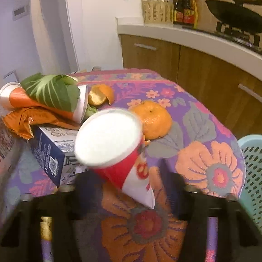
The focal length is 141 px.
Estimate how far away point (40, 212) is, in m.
0.054
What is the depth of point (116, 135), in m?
0.094
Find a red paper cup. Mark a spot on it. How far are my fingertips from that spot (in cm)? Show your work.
Where the fingertips would meet: at (131, 166), depth ≈ 12.9 cm
Red paper cup: at (117, 148), depth ≈ 8.8 cm
Forward = object depth - fingertip depth = 8.8 - 12.9 = -4.1 cm
Right of the fingertips ≈ -0.9 cm
Down from the fingertips ≈ -2.4 cm
Distance = √(forward² + right² + down²) = √((-4.1)² + (-0.9)² + (-2.4)²) = 4.8 cm
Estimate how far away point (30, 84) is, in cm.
12.1
